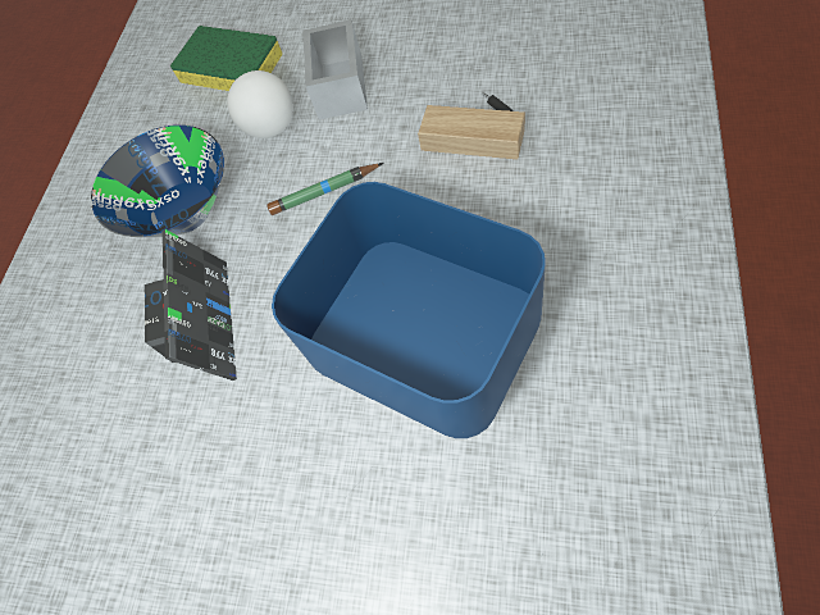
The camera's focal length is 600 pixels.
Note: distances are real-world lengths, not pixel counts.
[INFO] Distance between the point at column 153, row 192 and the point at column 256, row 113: 144 mm
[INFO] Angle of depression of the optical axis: 61 deg
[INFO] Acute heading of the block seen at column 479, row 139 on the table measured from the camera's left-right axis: 15 deg
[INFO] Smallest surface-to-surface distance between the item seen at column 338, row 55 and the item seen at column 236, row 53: 49 mm
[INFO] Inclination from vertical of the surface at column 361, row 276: 89 deg
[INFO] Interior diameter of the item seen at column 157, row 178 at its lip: 137 mm
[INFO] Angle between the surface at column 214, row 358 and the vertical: 21 deg
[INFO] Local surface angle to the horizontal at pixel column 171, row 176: 52 deg
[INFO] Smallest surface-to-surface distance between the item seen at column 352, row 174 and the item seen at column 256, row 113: 79 mm
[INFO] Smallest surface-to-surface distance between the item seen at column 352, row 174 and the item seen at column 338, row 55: 87 mm
